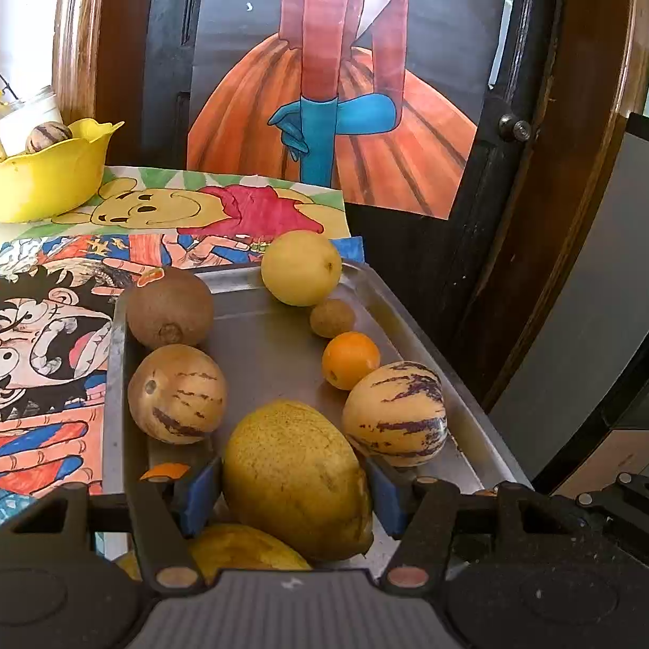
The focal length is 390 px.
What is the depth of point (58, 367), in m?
0.219
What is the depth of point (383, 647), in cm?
4.3
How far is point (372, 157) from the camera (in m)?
0.715
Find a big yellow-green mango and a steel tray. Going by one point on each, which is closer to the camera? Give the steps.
Big yellow-green mango: pixel (296, 477), depth ≈ 11.8 cm
Steel tray: pixel (417, 339), depth ≈ 25.3 cm
Depths: 11.8 < 25.3
Closer: big yellow-green mango
